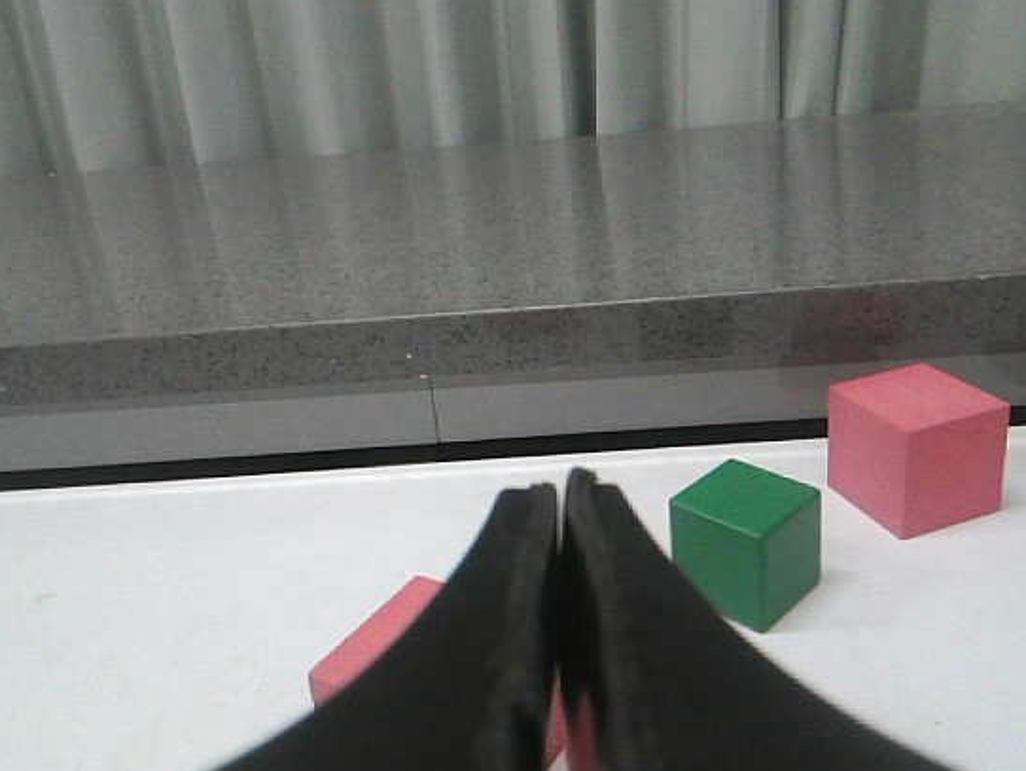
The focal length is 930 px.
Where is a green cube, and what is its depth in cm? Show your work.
Position in the image: (742, 523)
Opposite edges: (700, 478), (807, 591)
Apparent size = √((807 − 700)² + (591 − 478)²) = 156 px
Real size ≈ 6.9 cm
Distance = focal length × real size / apparent size = 930 × 6.9 / 156 = 41.1 cm
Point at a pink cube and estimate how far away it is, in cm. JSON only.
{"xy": [917, 434], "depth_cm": 43.9}
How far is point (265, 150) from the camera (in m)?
1.177
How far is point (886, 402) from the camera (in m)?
0.465
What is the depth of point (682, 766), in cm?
6.3
